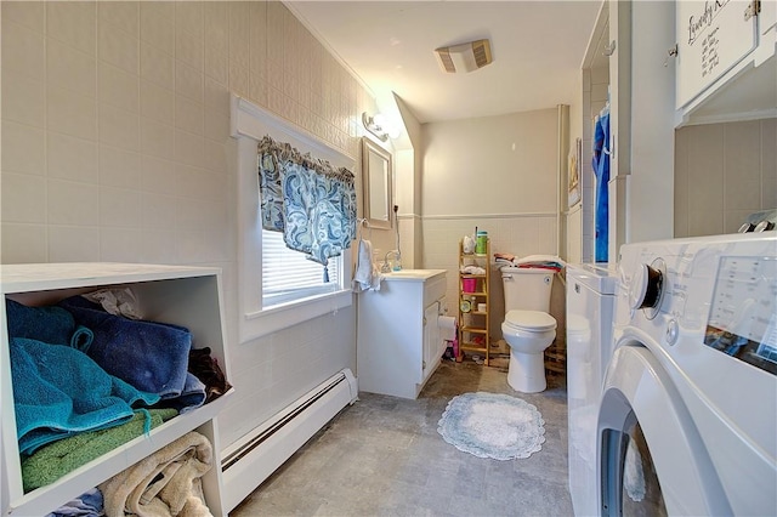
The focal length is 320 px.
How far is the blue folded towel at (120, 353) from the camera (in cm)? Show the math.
Endpoints: (59, 304), (191, 344)
Physical span ≈ 29.0 cm
Apparent span = √((191 − 59)² + (344 − 304)²) = 138 px
Depth = focal length × physical span / apparent span = 320 × 29.0 / 138 = 67.2 cm
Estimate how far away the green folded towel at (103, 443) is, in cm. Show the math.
Endpoints: (23, 490), (175, 410)
Physical span ≈ 27.1 cm
Apparent span = √((175 − 23)² + (490 − 410)²) = 172 px
Depth = focal length × physical span / apparent span = 320 × 27.1 / 172 = 50.4 cm
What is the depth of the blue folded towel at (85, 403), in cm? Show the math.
Endpoints: (13, 396), (159, 397)
Physical span ≈ 24.6 cm
Apparent span = √((159 − 13)² + (397 − 396)²) = 146 px
Depth = focal length × physical span / apparent span = 320 × 24.6 / 146 = 53.9 cm
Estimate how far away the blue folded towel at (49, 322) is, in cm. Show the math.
Endpoints: (7, 318), (92, 333)
Physical span ≈ 17.3 cm
Apparent span = √((92 − 7)² + (333 − 318)²) = 86 px
Depth = focal length × physical span / apparent span = 320 × 17.3 / 86 = 64.4 cm
